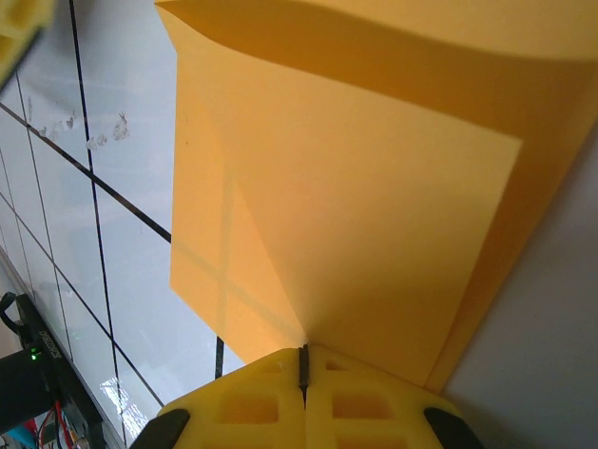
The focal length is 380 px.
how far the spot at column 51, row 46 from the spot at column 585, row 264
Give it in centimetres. That's roughly 20.6 centimetres.
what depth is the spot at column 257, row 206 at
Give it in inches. Estimated at 3.7 inches.
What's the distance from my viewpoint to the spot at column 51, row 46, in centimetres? I'd estimate 16.5 centimetres.
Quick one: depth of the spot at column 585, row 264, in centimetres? 5.0 centimetres from the camera.
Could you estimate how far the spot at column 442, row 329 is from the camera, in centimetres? I'd say 6.7 centimetres.
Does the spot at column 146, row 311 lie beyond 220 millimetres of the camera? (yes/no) No.
